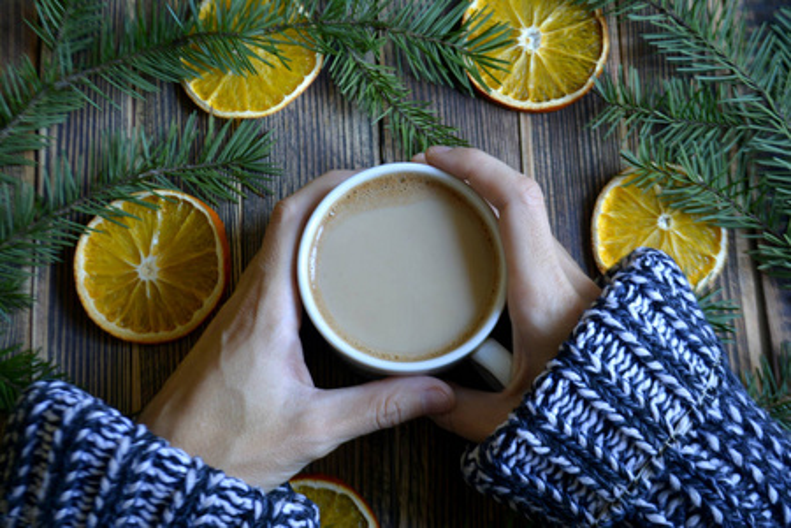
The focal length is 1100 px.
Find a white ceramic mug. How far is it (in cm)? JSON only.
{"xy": [431, 365], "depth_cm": 43.8}
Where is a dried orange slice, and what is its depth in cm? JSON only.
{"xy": [153, 268], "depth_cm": 49.5}
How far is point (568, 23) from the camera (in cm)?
52.2
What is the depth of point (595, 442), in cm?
41.8
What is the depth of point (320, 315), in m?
0.447
